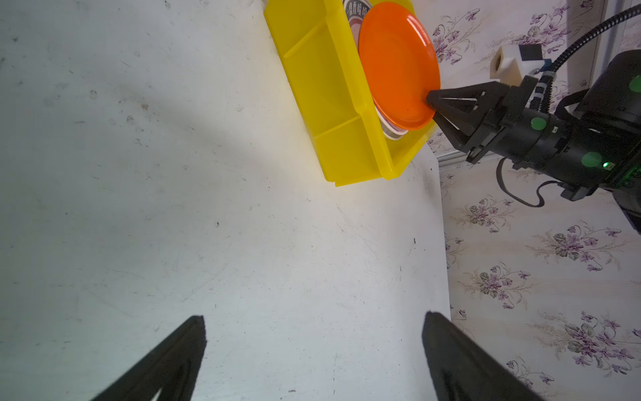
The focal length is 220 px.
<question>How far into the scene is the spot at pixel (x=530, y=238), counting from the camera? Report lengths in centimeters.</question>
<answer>about 66.6 centimeters</answer>
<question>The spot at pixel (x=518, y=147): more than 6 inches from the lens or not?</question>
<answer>yes</answer>
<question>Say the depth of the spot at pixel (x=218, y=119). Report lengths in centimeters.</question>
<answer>about 20.9 centimeters</answer>
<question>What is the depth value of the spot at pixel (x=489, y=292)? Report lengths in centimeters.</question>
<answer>about 68.7 centimeters</answer>
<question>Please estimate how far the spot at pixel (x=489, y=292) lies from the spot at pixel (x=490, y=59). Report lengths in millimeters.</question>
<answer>about 614 millimeters</answer>
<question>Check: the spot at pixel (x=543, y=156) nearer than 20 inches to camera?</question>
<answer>yes</answer>
